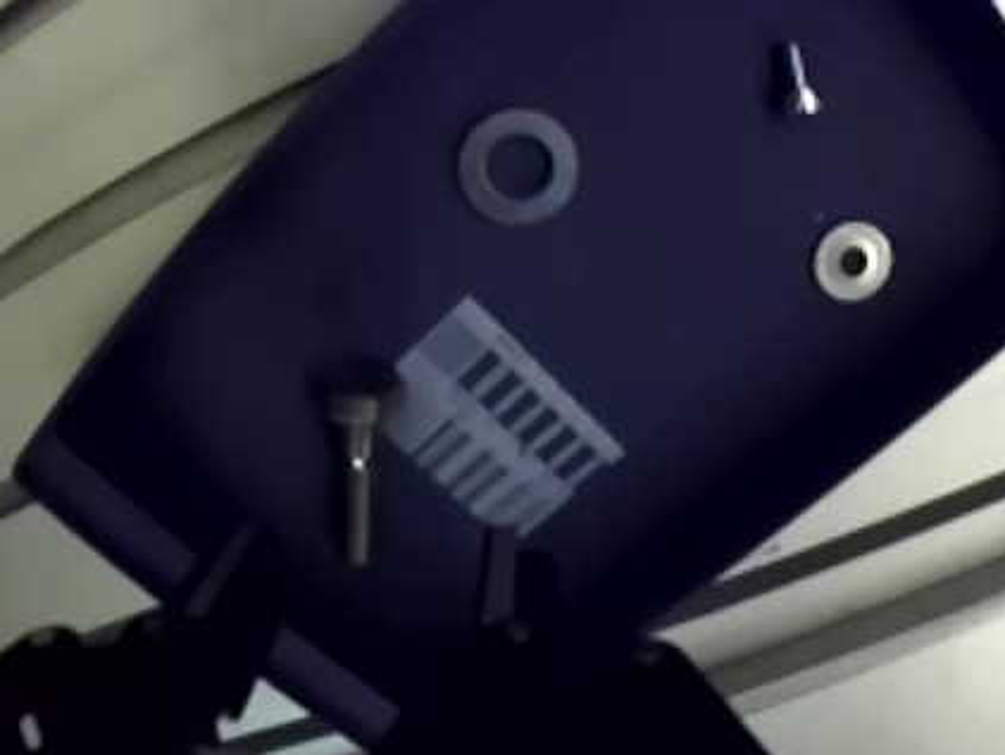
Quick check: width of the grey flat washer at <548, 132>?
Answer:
approximately 2.3 centimetres
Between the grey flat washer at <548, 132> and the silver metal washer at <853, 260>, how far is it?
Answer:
approximately 7.1 centimetres
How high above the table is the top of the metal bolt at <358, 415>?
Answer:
approximately 1.8 centimetres
